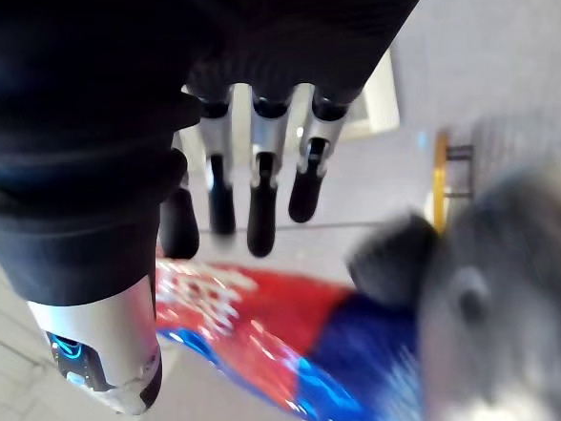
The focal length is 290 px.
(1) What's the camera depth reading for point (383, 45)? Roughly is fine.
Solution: 3in
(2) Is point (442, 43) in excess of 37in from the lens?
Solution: nope
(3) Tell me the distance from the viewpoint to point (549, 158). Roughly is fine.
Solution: 18in
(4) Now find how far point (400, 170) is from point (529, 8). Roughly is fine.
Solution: 11in
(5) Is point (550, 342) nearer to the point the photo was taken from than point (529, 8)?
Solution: yep
